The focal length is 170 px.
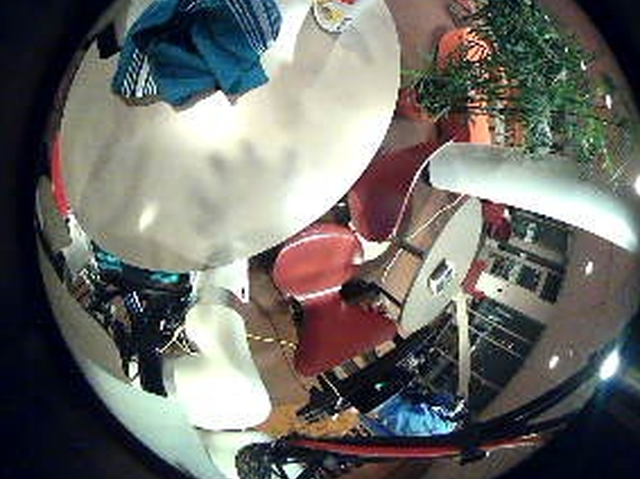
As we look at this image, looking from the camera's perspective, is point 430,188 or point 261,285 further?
point 430,188

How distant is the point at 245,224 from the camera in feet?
0.964

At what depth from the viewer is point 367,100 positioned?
10.89 inches

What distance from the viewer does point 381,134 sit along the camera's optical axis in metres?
0.323

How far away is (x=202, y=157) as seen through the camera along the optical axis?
0.223m

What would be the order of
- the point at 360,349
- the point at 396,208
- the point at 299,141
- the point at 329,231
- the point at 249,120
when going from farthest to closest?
the point at 329,231 > the point at 360,349 > the point at 396,208 > the point at 299,141 > the point at 249,120

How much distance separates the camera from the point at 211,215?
10.42 inches

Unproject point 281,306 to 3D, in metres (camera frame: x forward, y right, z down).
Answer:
(1.397, -0.321, 0.553)

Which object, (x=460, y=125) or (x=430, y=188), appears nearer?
(x=460, y=125)

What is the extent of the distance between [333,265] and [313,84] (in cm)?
76.6

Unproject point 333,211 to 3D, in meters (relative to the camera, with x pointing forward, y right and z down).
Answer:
(1.215, 0.095, -0.201)

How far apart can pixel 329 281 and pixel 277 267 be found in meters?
0.289

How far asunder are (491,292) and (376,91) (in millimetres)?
4861

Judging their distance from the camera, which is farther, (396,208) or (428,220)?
(428,220)

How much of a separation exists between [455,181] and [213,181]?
1.683 metres

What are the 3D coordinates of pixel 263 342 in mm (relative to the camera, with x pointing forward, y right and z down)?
(1476, -536, 962)

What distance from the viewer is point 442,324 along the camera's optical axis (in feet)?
11.630

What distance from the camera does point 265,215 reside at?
30.2 centimetres

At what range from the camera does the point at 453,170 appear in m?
1.117

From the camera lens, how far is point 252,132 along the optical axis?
236mm

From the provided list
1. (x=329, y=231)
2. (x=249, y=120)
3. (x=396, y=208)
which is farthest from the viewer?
(x=329, y=231)

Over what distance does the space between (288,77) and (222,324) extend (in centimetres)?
40.2

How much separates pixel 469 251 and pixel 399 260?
3.422 feet
